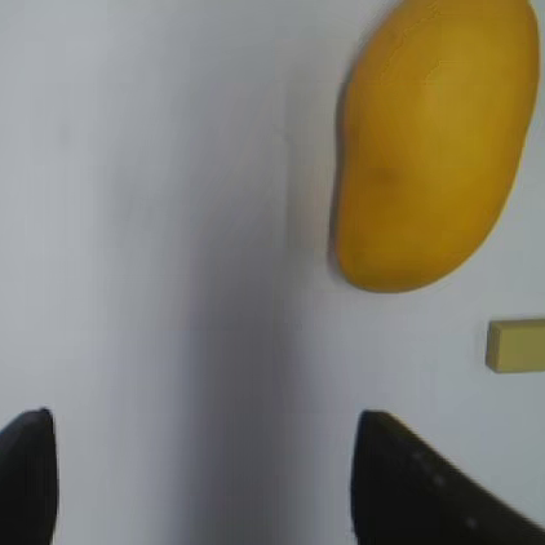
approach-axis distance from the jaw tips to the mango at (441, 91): 11.7 cm
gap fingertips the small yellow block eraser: 21.4 cm
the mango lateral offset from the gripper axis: 7.7 cm right
